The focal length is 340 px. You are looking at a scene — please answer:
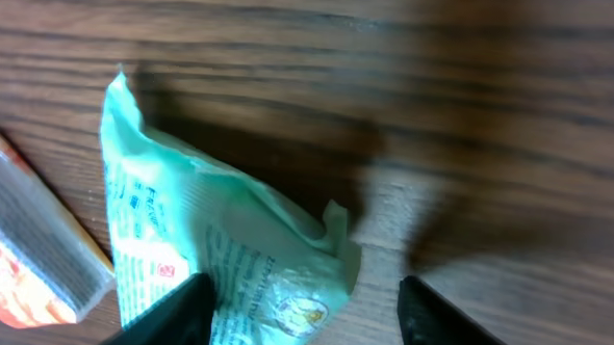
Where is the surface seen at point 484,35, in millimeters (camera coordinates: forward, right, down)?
(66, 35, -27)

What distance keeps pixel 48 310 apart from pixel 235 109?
11.4 cm

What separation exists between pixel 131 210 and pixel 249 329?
0.154ft

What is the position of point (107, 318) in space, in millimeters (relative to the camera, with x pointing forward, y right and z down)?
(172, -101, 74)

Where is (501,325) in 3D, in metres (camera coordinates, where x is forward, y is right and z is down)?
(0.101, 0.059, 0.046)

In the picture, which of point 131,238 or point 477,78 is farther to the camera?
point 131,238

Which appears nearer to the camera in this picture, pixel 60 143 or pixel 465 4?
pixel 465 4

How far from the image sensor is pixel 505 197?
8.1cm

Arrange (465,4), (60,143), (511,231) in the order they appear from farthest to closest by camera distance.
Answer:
(60,143) → (511,231) → (465,4)

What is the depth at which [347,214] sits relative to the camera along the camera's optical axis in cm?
9.1

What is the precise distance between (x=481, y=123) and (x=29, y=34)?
12.4cm

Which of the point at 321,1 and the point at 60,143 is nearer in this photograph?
the point at 321,1

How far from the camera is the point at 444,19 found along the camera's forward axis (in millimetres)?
66

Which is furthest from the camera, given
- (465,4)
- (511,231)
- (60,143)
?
(60,143)

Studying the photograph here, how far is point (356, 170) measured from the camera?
3.49 inches

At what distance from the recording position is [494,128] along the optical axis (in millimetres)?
74

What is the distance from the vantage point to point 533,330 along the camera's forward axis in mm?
98

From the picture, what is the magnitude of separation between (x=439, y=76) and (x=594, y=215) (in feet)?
0.16

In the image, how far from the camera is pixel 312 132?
0.284 feet

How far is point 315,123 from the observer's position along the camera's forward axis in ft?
0.28

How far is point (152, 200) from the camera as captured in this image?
0.302 ft

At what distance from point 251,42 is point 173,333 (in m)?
0.07

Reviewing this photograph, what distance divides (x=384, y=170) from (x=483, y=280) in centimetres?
4.4
